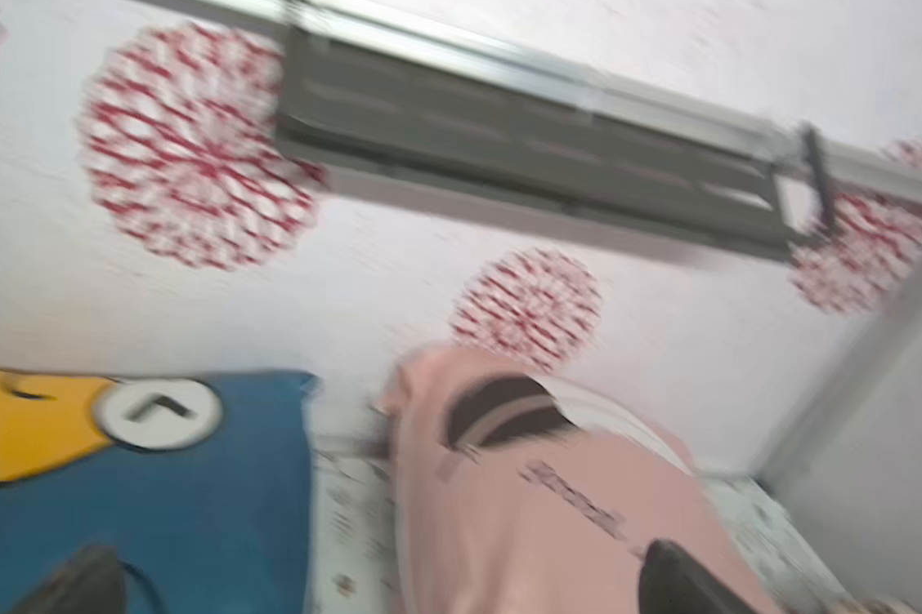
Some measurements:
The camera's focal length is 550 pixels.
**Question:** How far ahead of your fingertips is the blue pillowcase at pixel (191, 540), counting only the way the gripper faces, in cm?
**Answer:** 18.1 centimeters forward.

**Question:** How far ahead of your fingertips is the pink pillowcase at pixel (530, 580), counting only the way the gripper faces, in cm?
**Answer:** 18.1 centimeters forward.

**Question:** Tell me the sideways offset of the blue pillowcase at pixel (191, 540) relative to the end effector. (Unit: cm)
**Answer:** 14.4 centimeters to the left to line up with the blue pillowcase at pixel (191, 540).

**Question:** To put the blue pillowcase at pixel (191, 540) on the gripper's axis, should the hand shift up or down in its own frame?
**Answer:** In gripper coordinates, pointing straight at the blue pillowcase at pixel (191, 540) requires the gripper to move down.

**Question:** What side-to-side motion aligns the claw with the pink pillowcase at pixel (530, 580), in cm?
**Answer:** 8.2 centimeters to the right or so.

